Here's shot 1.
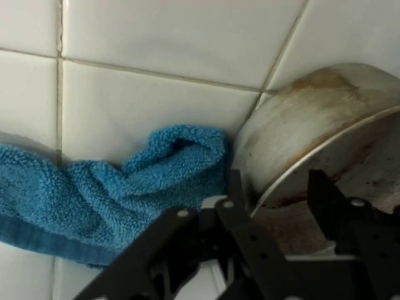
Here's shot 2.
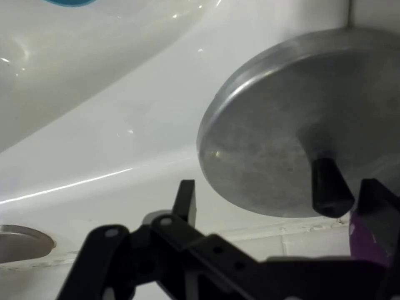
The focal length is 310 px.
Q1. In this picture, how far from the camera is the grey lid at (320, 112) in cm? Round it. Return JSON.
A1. {"estimate_cm": 16}

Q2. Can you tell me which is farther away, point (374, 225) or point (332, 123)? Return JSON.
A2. {"estimate": "point (332, 123)"}

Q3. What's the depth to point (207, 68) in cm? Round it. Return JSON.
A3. {"estimate_cm": 28}

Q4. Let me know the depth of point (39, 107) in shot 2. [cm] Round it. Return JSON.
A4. {"estimate_cm": 36}

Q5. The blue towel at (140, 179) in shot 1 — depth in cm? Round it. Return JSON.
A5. {"estimate_cm": 17}

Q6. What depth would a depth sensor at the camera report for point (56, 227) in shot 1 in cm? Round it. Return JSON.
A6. {"estimate_cm": 17}

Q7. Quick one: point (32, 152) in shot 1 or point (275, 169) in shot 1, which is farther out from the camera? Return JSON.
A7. {"estimate": "point (32, 152) in shot 1"}

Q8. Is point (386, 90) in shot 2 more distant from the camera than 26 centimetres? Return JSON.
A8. {"estimate": false}

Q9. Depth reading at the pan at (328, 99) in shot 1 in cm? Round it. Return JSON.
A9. {"estimate_cm": 15}

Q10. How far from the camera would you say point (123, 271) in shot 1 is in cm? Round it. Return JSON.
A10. {"estimate_cm": 9}

